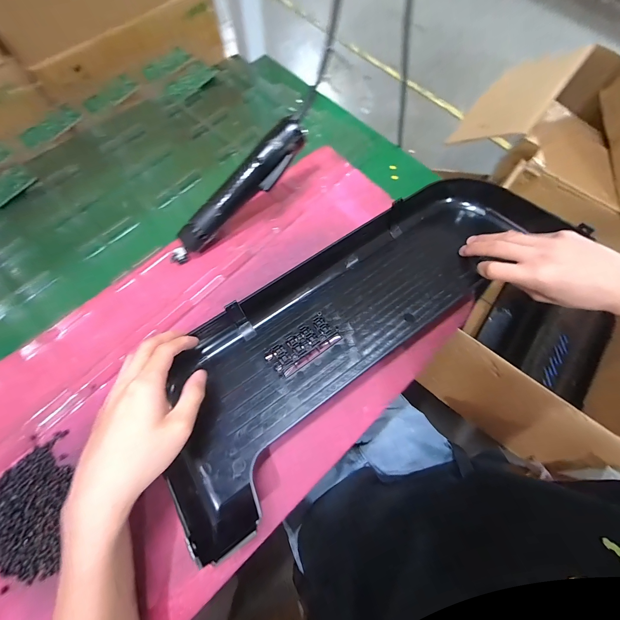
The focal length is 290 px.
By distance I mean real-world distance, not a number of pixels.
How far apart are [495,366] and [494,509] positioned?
1.243 ft

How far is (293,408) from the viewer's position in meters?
0.303

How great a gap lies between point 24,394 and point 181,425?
0.771 ft

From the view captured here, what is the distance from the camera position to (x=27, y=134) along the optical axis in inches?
17.75

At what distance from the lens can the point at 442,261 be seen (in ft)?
1.253

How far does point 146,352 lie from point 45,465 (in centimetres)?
16.7

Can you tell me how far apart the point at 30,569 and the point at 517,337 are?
1026mm

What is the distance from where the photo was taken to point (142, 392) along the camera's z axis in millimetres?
233

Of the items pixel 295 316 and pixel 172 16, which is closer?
pixel 295 316

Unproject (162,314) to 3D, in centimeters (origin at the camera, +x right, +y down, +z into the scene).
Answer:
(-17.7, 0.5, 34.8)

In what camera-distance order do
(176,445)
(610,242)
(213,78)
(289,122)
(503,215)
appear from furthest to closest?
1. (610,242)
2. (213,78)
3. (503,215)
4. (289,122)
5. (176,445)

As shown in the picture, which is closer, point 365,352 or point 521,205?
point 365,352

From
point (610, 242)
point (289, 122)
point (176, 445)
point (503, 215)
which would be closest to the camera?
point (176, 445)

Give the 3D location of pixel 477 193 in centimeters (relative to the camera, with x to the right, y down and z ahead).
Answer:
(22.3, -15.5, 38.6)

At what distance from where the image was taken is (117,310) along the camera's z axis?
0.359 meters

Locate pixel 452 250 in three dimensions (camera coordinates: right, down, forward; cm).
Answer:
(18.9, -7.9, 38.3)

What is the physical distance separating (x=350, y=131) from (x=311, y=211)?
170 millimetres

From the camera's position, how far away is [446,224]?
0.402m

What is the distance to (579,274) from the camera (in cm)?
28.5

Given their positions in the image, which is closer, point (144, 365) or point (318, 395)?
point (144, 365)

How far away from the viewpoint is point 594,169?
80.0cm

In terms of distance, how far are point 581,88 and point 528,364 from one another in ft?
3.398

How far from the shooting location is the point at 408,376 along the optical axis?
1.134 ft
